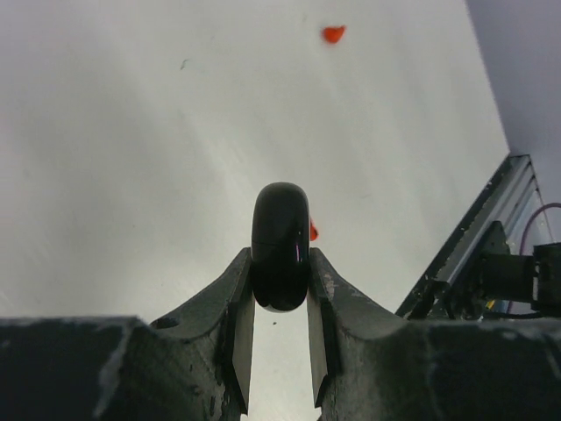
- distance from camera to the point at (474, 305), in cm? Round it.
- 46 centimetres.
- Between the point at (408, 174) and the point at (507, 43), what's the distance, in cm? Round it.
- 38 centimetres.
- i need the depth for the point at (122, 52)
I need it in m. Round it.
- 0.22 metres.
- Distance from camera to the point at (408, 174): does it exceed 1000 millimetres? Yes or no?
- No.
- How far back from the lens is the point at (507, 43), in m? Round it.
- 0.58 metres.
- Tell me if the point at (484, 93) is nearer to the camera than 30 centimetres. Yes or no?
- No.
